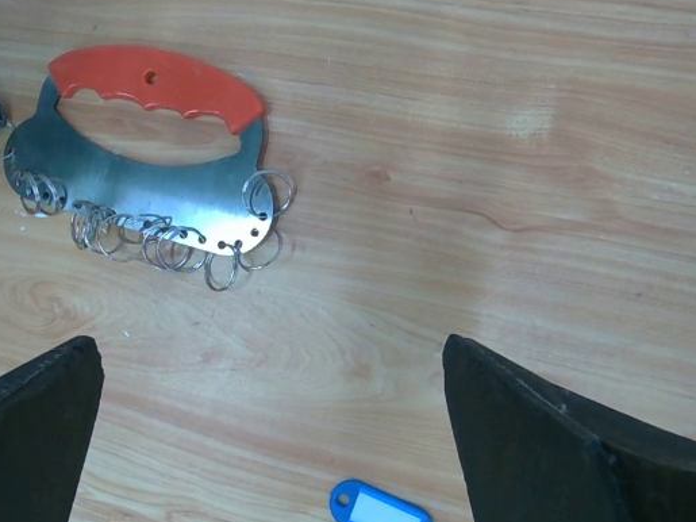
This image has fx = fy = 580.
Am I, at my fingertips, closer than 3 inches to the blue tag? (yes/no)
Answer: no
